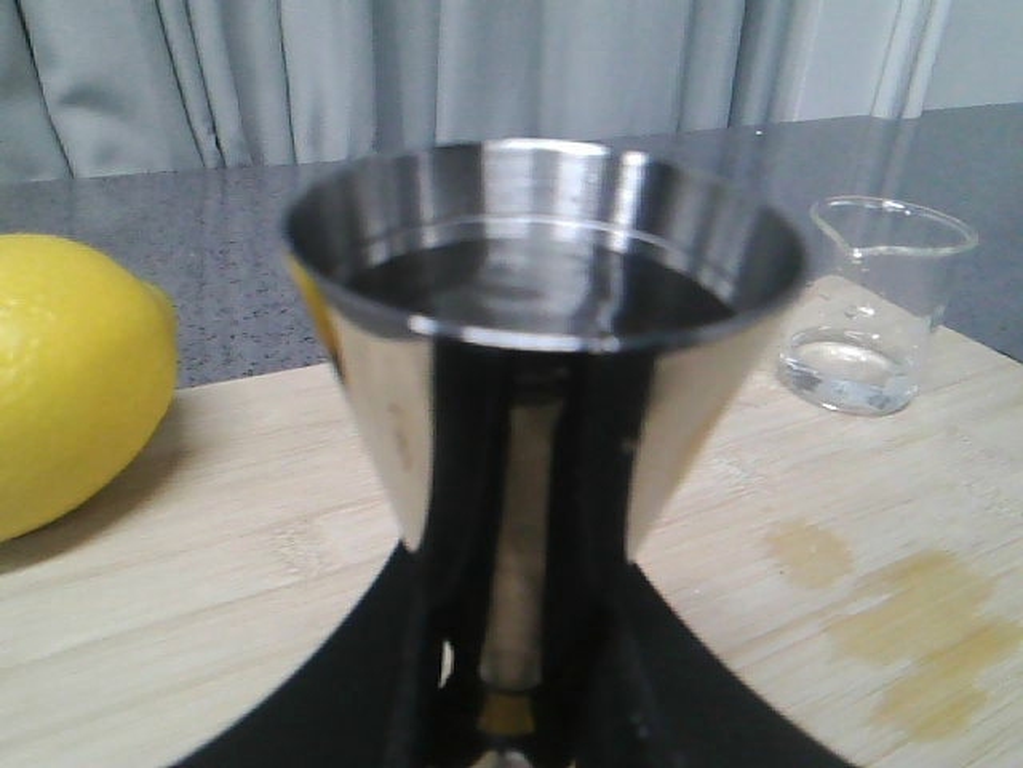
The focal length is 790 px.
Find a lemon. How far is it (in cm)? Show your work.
Pixel: (87, 332)
Opposite edges: (87, 247), (87, 498)
Size in pixels = 498 - 247 = 251 px
Real size ≈ 6.1 cm
Depth = focal length * real size / size in pixels = 790 * 6.1 / 251 = 19.2 cm
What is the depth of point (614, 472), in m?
0.063
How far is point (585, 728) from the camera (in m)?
0.070
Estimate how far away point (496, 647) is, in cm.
8.4
